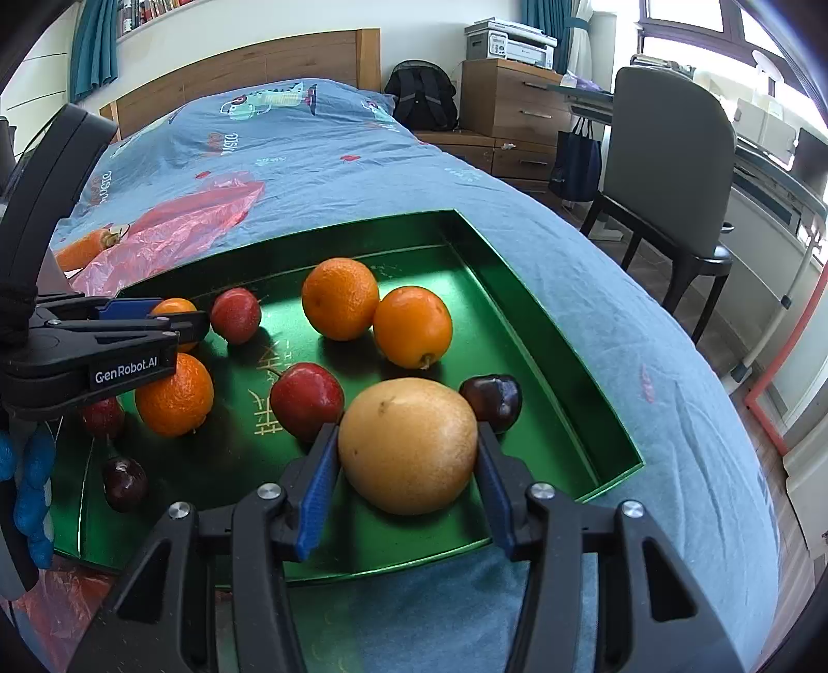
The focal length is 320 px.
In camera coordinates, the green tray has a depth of 13.3cm.
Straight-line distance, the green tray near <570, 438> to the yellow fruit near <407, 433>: 9.0cm.
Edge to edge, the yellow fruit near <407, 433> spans 4.6cm.
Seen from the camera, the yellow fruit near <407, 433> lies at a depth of 9.3cm.
